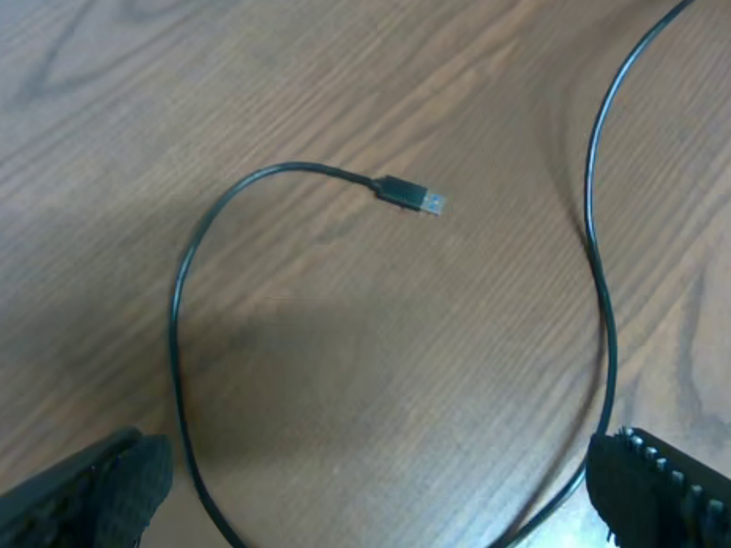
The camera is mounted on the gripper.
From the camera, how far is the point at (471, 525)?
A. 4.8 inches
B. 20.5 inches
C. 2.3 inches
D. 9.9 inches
D.
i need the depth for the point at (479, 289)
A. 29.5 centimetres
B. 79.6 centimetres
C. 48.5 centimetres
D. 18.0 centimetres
A.
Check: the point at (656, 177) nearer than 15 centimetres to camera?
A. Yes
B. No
B.
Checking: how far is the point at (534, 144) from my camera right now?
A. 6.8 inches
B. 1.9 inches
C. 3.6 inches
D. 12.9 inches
D.
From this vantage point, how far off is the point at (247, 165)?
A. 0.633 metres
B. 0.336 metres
B.
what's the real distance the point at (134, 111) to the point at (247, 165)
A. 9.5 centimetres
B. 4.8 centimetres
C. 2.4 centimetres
A.
